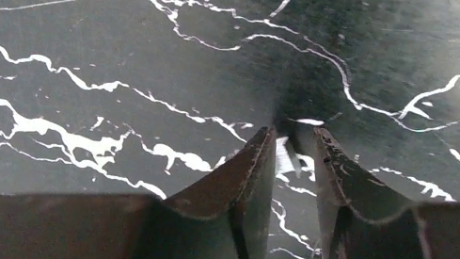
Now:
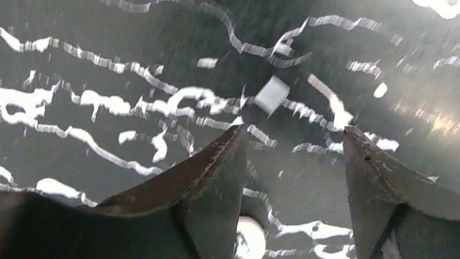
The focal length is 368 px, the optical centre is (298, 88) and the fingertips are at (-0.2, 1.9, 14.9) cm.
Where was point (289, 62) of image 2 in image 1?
[423, 130]
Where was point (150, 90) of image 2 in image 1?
[233, 151]
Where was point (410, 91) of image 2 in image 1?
out of view
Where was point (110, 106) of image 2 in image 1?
[187, 161]
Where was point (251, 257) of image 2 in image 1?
out of view
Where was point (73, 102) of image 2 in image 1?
[145, 151]
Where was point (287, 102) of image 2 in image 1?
[414, 179]
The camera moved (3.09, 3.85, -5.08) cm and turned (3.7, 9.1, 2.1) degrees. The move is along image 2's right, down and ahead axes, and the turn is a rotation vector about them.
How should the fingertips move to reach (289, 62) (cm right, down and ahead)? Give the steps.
In image 1: (423, 130)
Lens distortion: small
Without the rotation = (423, 130) rotated by (-3.7, -9.1, -2.1) degrees = (363, 149)
Shift in y = 149 - 62 = 87 px
Pixels from centre = 149 - 88 = 61 px
Depth = (focal length * move down - pixels from centre * move ahead) / shift = (368 * 3.85 - 61 * (-5.08)) / 87 = (1416.8 - (-309.88)) / 87 = 1726.68 / 87 = 19.8 cm
Right of the camera = (x - centre x) * depth / focal length = (289 - 298) * 19.8 / 368 = -0.5 cm
Down from the camera = (y - centre y) * depth / focal length = (62 - 88) * 19.8 / 368 = -1.4 cm
Offset = (right, down, depth) - fingertips = (-0.5, -1.4, 19.8) - (-0.2, 1.9, 14.9) = (-0.3, -3.3, 4.9) cm
Between the fingers? no
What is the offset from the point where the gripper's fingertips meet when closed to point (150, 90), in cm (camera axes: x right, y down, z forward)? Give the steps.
In image 1: (233, 151)
Lens distortion: small
Without the rotation = (233, 151) rotated by (-3.7, -9.1, -2.1) degrees = (172, 183)
Shift in y = 183 - 90 = 93 px
Pixels from centre = 183 - 88 = 95 px
Depth = (focal length * move down - pixels from centre * move ahead) / shift = (368 * 3.85 - 95 * (-5.08)) / 93 = (1416.8 - (-482.6)) / 93 = 1899.4 / 93 = 20.4 cm
Right of the camera = (x - centre x) * depth / focal length = (150 - 298) * 20.4 / 368 = -8.2 cm
Down from the camera = (y - centre y) * depth / focal length = (90 - 88) * 20.4 / 368 = 0.1 cm
Offset = (right, down, depth) - fingertips = (-8.2, 0.1, 20.4) - (-0.2, 1.9, 14.9) = (-8.0, -1.8, 5.5) cm
Between the fingers? no
